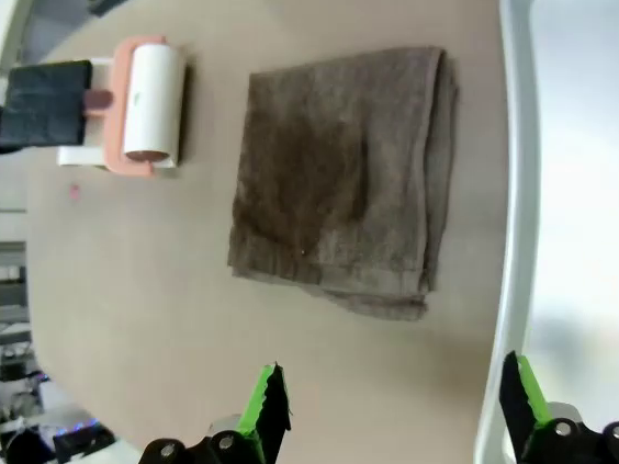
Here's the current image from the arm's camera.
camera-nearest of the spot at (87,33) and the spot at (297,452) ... spot at (297,452)
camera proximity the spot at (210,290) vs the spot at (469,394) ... spot at (469,394)
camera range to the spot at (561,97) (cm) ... 19.3
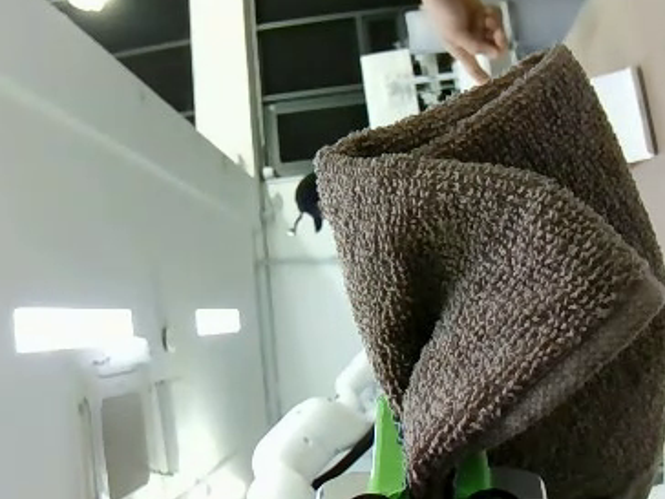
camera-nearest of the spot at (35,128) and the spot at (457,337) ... spot at (457,337)
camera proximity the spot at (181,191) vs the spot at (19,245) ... spot at (19,245)
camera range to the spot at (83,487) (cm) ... 268.7
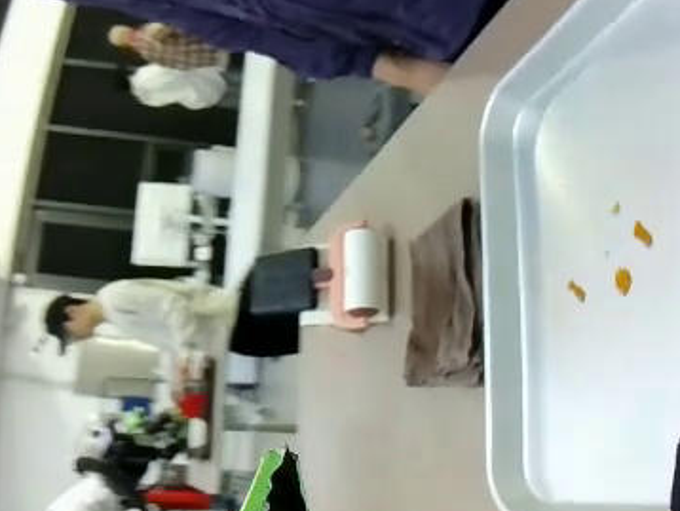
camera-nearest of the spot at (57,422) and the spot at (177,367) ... spot at (177,367)
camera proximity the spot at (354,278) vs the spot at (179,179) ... spot at (354,278)
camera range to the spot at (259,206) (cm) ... 207.1
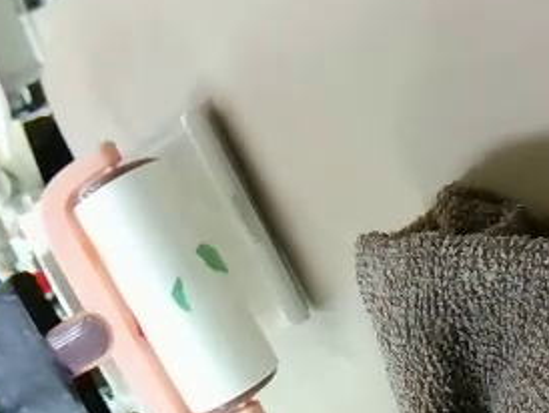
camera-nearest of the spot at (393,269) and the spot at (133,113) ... spot at (393,269)
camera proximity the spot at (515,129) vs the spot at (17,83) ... spot at (515,129)
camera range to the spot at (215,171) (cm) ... 31.6
